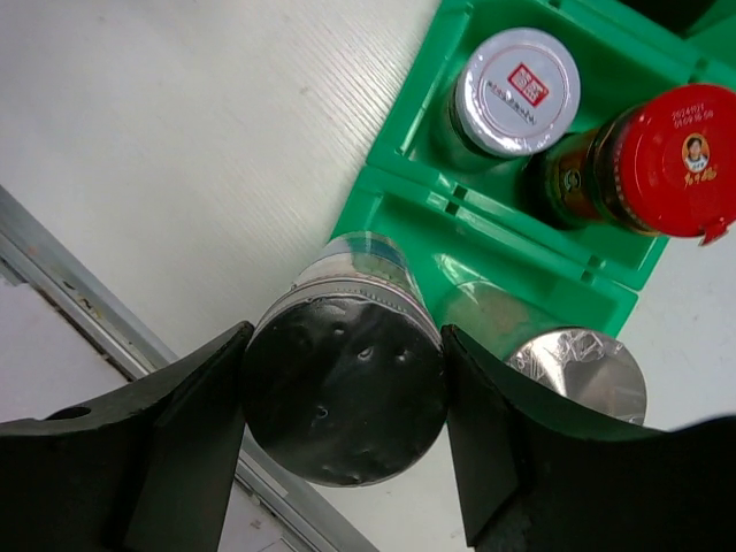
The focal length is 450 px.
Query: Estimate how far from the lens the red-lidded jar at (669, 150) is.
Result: around 0.191 meters
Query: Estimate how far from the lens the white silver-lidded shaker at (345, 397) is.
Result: around 0.114 meters
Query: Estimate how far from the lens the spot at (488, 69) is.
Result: around 0.222 meters
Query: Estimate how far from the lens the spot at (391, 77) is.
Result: around 0.314 meters
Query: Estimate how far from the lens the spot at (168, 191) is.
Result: around 0.320 meters
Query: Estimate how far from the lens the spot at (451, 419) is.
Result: around 0.128 meters
